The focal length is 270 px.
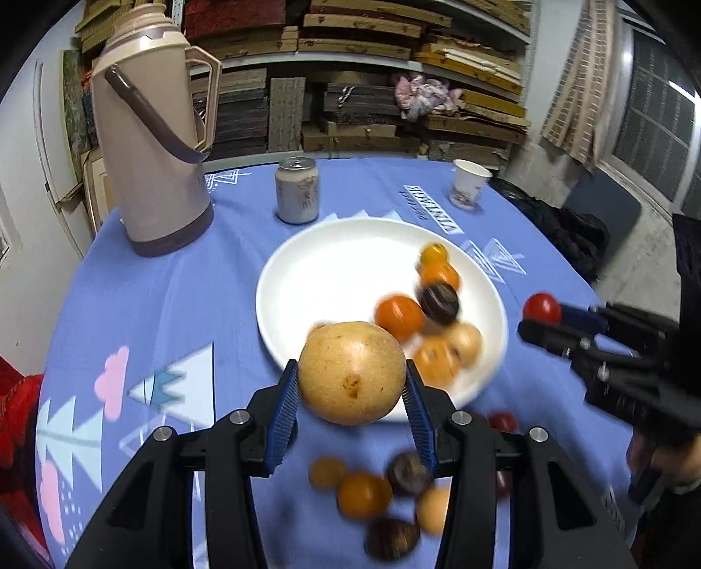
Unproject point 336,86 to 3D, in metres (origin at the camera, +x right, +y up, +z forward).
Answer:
(-0.070, 0.998, 0.978)

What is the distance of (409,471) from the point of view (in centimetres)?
16.4

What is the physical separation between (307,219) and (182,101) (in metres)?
0.26

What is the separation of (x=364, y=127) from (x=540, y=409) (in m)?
1.35

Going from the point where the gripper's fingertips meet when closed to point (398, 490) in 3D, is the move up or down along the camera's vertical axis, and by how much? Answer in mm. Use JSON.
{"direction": "down", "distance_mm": 105}

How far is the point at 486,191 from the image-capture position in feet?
1.79

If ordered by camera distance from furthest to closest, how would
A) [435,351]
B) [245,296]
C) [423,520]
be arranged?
1. [245,296]
2. [435,351]
3. [423,520]

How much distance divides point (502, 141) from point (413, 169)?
1.22 m

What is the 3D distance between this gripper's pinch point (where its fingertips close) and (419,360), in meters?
0.10

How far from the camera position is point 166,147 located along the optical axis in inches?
8.92

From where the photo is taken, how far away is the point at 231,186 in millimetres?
453

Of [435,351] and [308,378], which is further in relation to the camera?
[435,351]

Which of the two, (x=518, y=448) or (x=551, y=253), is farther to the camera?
(x=551, y=253)

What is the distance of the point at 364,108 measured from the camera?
3.533ft

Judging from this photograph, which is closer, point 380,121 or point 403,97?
point 403,97

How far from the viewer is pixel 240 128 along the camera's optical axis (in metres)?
1.02

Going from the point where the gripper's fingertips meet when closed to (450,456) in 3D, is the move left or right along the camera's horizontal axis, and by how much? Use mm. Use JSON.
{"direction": "right", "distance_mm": 28}

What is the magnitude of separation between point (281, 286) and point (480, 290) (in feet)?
0.74

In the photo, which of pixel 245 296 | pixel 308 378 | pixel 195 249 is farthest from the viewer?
pixel 195 249

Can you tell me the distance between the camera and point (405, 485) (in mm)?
157

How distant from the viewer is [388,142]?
1.22m

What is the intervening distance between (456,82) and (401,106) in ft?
1.33

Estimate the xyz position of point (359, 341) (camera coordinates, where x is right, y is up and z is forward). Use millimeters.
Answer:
(3, -17, 101)

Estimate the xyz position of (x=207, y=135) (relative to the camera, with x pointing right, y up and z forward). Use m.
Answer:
(-0.206, 0.233, 0.294)

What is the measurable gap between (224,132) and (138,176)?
3.453 feet

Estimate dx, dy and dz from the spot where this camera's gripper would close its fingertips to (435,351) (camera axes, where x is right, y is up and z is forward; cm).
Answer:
(6.8, -0.8, 7.8)

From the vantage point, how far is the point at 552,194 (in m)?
1.20
